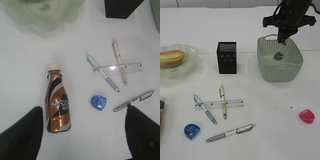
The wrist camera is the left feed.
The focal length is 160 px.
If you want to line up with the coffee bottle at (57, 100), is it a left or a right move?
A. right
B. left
B. left
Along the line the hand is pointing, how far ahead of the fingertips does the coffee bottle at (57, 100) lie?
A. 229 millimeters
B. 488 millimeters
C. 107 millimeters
A. 229 millimeters
